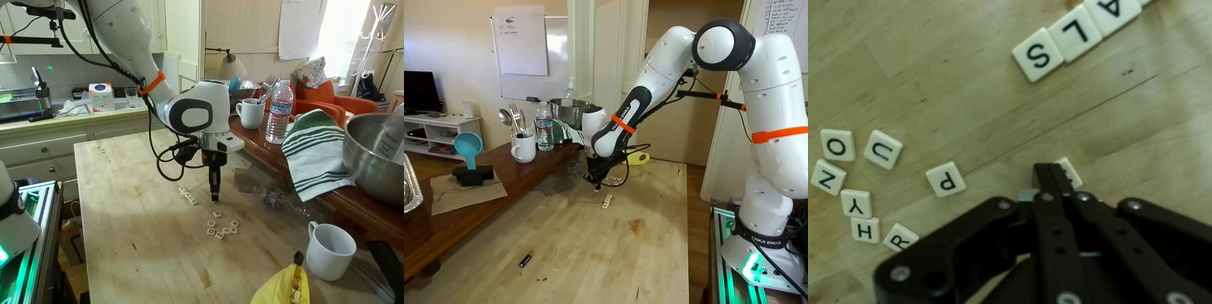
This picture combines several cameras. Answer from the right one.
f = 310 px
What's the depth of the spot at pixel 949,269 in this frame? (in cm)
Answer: Maybe 8.7cm.
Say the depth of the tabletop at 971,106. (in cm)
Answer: Looks like 16.7cm.
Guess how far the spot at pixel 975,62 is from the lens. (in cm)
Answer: Roughly 15.7cm.
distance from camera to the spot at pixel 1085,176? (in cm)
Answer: Approximately 17.8cm.
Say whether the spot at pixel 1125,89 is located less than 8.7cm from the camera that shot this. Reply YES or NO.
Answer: NO
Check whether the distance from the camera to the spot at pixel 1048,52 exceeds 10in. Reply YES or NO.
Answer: NO
